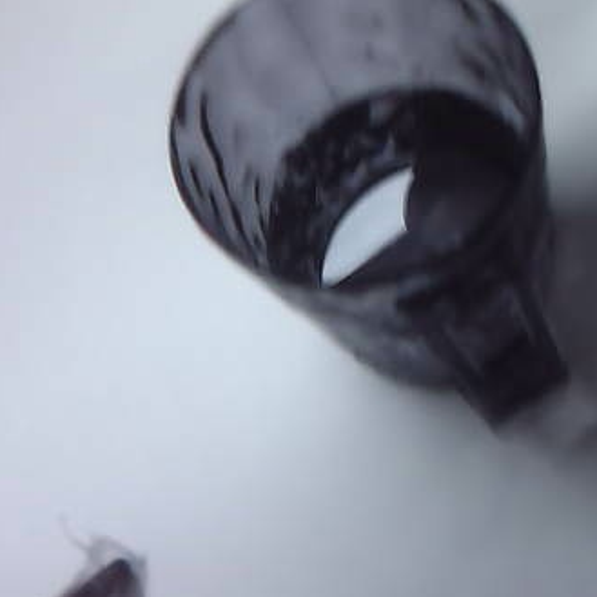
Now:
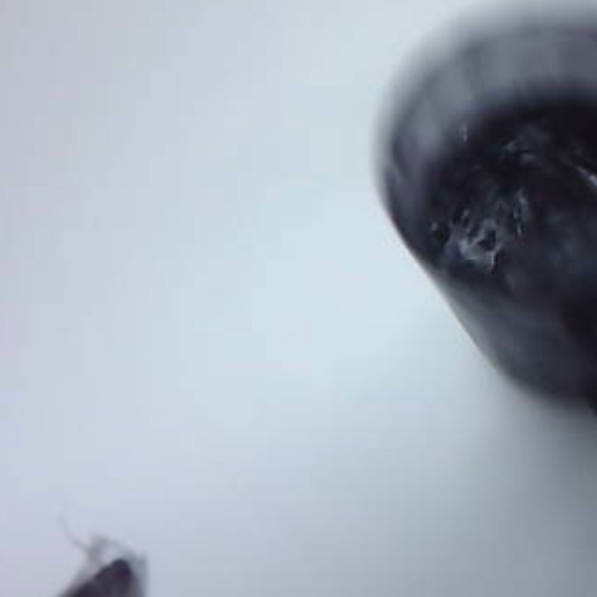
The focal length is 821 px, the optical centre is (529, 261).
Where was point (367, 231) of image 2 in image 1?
hidden
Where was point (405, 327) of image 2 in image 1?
[254, 321]
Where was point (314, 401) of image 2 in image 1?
[155, 413]
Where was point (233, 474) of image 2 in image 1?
[67, 502]
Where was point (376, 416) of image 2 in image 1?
[227, 423]
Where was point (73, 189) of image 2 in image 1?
out of view
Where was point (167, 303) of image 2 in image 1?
out of view
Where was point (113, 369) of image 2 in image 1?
out of view
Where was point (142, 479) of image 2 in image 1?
out of view
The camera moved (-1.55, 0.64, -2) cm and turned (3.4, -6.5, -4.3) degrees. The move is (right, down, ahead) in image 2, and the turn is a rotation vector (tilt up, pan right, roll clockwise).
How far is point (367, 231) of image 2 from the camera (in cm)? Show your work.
Same point in image 1: hidden, so can't triangulate
Depth by eye ≈ 30.3 cm
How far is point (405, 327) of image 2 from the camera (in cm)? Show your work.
Same point in image 1: (254, 321)
Lens distortion: small
Corrected for the turn = (254, 321) rotated by (-3.4, 6.5, 4.3) degrees = (348, 351)
Disparity in x = 348 − 405 = -57 px
Pixels from centre = 348 − 529 = -181 px
Depth = (focal length × move right − pixels from centre × move ahead) / disparity = (821 × (-1.55) − (-181) × (-2)) / (-57) = (-1272.55 − 362) / (-57) = -1634.55 / (-57) = 28.7 cm
